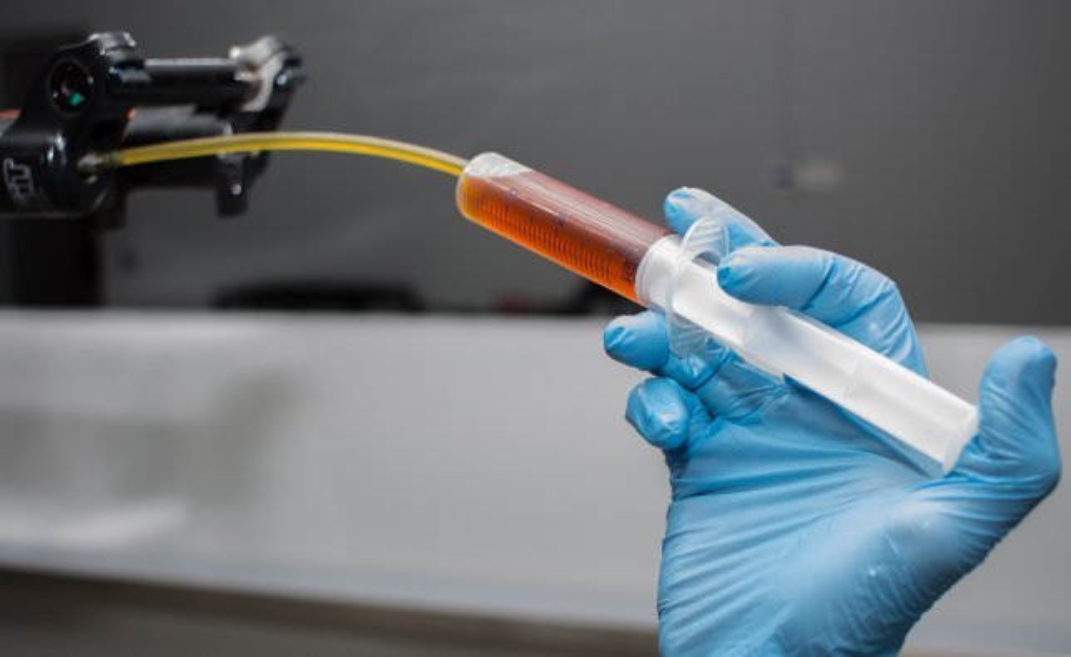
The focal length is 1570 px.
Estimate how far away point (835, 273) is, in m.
0.456
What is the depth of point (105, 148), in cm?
51.7
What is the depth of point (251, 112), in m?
0.542
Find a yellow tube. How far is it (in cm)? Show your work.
Pixel: (278, 145)
Opposite edges: (82, 162), (461, 158)
Size in the image = sqrt((461 - 82)**2 + (162 - 158)**2) = 379 px
Physical size ~ 11.8 cm
Distance from the camera = focal length * physical size / size in the image = 1570 * 11.8 / 379 = 48.9 cm
